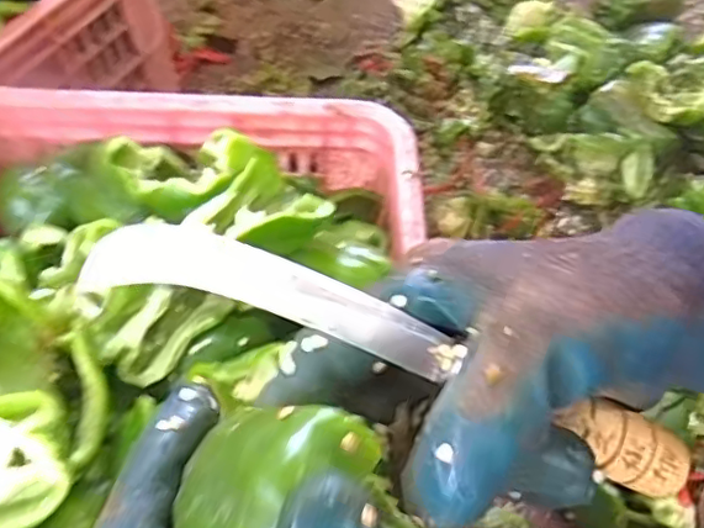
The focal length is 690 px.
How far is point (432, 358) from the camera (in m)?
0.208
